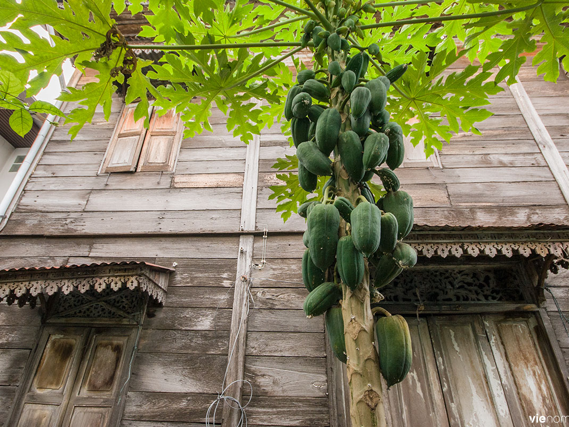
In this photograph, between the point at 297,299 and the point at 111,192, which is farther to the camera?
the point at 111,192

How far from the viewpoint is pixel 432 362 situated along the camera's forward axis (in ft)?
10.5

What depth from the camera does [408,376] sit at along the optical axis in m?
3.16

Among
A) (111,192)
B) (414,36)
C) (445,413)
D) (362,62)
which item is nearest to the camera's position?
(362,62)

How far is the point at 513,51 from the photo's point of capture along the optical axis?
1.78 meters

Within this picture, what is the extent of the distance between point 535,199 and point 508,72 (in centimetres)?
292

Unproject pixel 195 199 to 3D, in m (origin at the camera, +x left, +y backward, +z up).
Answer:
(1.08, -4.36, 0.17)

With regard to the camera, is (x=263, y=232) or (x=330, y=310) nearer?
(x=330, y=310)

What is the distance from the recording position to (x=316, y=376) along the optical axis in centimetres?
322

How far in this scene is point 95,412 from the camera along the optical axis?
10.4 ft

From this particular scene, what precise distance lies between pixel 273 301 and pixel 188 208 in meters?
1.56

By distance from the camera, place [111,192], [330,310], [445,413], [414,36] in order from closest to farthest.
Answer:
1. [330,310]
2. [414,36]
3. [445,413]
4. [111,192]

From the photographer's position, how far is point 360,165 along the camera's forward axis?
48.3 inches

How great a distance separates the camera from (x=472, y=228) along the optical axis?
300cm

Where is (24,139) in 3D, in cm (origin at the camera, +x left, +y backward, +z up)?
(558, -759, 159)

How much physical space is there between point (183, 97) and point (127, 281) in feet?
5.98

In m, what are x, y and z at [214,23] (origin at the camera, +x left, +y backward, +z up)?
(0.42, -2.16, 1.14)

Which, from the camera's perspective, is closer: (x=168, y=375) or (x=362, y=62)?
(x=362, y=62)

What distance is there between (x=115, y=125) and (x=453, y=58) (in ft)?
15.5

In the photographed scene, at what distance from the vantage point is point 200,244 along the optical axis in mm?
4019

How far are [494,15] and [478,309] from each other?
2613 millimetres

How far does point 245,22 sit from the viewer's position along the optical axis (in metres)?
2.40

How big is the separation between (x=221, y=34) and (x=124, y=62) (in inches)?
27.9
